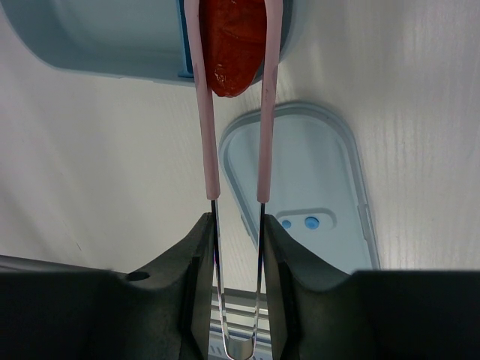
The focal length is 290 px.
In order to align with the lid at column 319, row 202, should the arm translate left or right?

right

how far is the lid at column 319, row 202 in front of gripper along the direction its pointing
Give it in millimeters. A rough figure will do. Just the number.

50

